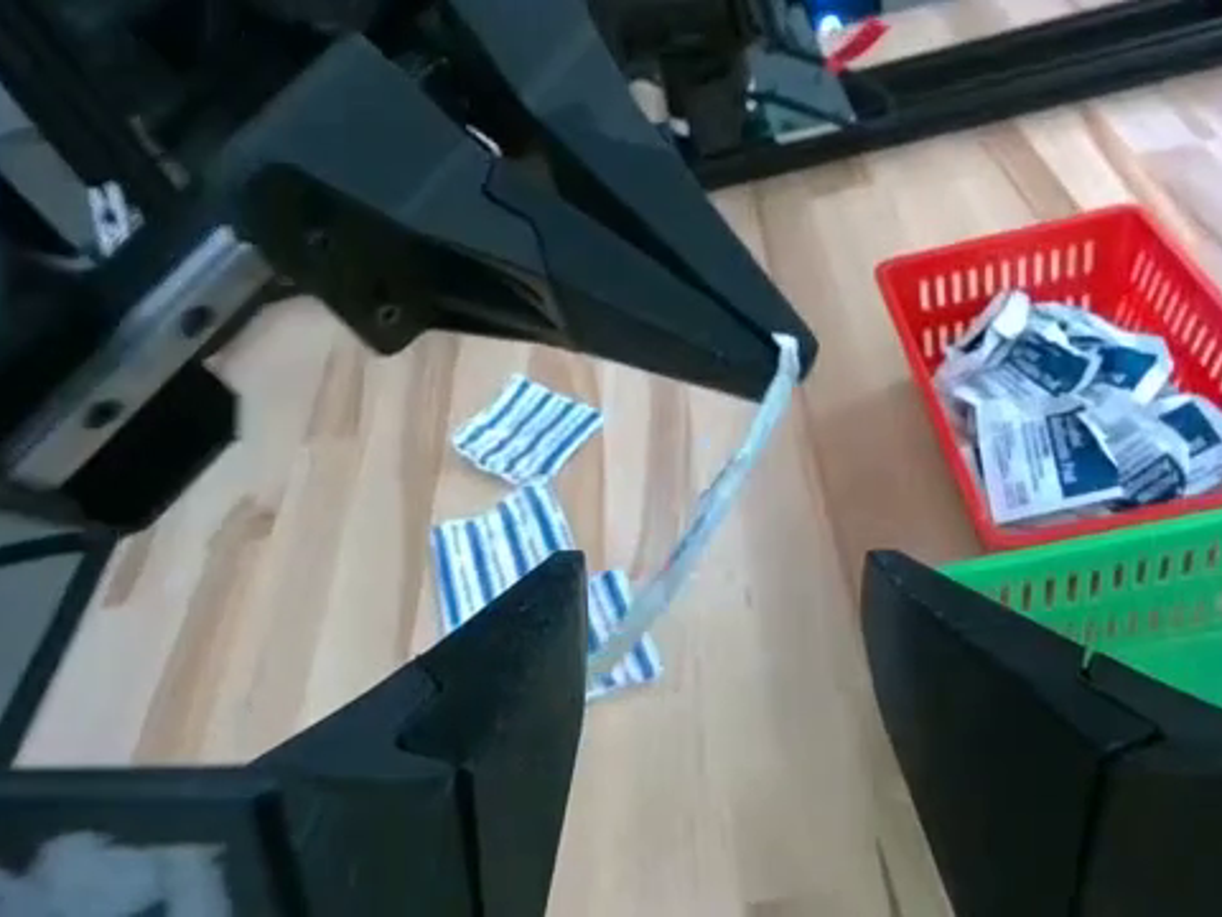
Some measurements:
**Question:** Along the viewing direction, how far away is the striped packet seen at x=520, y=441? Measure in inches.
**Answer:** 16.5 in.

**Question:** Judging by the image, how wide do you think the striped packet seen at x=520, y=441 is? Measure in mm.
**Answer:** 56 mm.

